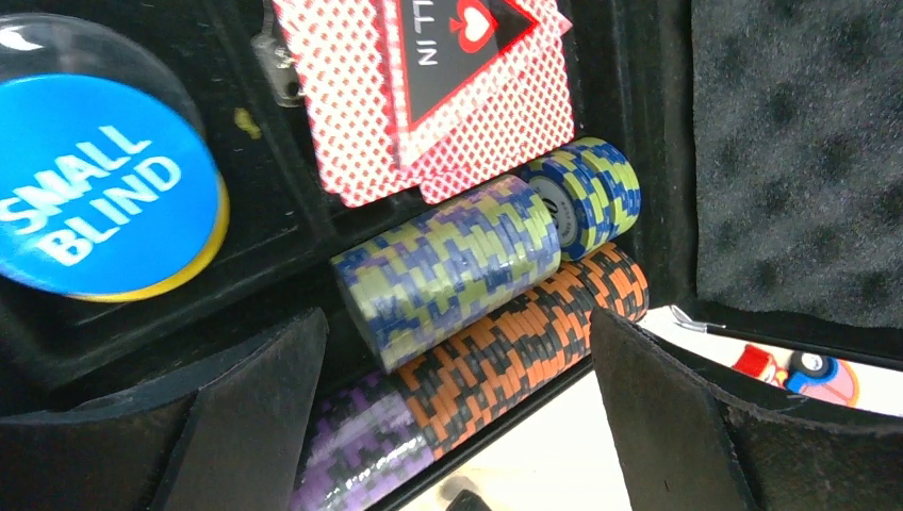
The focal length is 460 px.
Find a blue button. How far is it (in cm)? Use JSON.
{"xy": [101, 180], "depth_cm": 10.3}
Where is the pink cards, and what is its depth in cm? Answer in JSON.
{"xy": [425, 117], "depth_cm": 13.1}
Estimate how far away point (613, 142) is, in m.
0.163
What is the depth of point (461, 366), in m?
0.154
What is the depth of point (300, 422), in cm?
12.4
